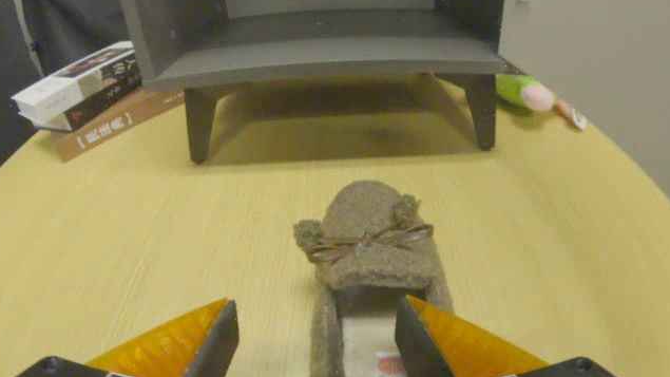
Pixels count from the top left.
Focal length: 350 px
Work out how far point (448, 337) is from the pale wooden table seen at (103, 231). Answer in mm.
335
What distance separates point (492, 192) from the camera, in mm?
314
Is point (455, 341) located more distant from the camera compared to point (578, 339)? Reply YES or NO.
NO
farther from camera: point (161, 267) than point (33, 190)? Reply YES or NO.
NO
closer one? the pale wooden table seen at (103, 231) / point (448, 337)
point (448, 337)
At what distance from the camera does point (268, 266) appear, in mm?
261
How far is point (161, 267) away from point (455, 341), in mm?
245
